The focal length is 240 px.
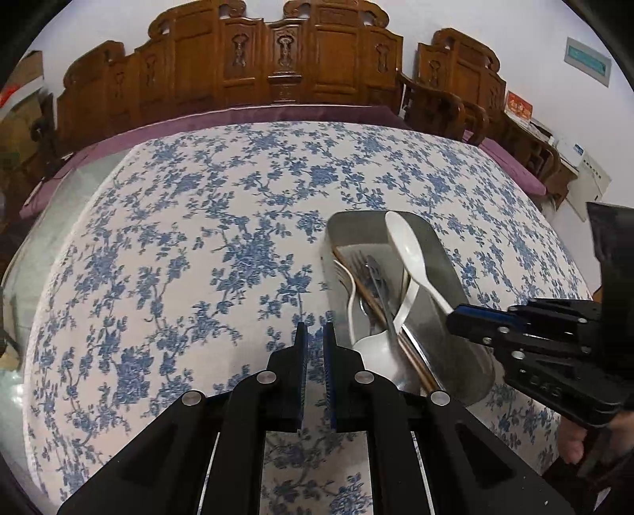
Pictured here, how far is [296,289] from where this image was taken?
25.2 cm

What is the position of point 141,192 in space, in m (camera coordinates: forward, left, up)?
(0.339, 0.314, 0.138)

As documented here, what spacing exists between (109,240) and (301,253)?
0.988 ft

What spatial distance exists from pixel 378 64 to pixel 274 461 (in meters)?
1.45

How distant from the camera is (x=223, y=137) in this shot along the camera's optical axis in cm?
46.5

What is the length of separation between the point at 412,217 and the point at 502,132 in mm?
1616

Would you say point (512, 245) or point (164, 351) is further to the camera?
point (512, 245)

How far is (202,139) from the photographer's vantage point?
1.516ft

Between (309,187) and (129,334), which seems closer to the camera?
(129,334)

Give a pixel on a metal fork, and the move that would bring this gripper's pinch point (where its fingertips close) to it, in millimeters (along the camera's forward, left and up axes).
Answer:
(374, 273), offset (125, -62, 31)

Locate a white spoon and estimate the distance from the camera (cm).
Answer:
(406, 241), 17.7 cm

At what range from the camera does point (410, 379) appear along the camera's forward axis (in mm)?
190

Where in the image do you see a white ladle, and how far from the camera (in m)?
(376, 349), 0.195 m

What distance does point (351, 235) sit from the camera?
0.27 meters

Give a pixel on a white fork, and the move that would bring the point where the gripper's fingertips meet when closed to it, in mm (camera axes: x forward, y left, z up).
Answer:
(352, 291), offset (102, -35, 14)

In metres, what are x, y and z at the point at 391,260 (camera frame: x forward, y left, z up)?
(0.275, -0.087, 0.011)

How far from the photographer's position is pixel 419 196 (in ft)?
1.23

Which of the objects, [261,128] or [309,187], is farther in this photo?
[261,128]

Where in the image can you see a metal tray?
(440,253)

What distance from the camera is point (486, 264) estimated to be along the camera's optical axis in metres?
0.30

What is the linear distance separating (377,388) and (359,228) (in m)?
0.21

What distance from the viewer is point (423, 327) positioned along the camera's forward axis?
23.4 cm

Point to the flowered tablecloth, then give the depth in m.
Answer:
[197, 246], 0.275 m
